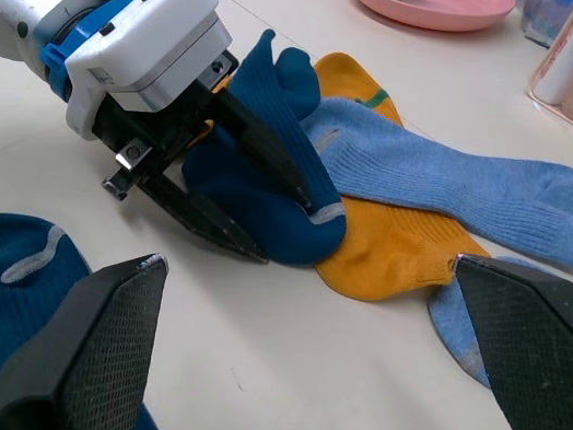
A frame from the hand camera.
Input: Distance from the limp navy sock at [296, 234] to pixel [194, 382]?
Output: 8.6 centimetres
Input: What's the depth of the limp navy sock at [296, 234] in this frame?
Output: 21.7 centimetres
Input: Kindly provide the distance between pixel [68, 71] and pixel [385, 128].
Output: 20.1 centimetres
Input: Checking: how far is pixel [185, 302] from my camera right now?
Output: 19.7 centimetres
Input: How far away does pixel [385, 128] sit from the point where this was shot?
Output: 29.5 centimetres
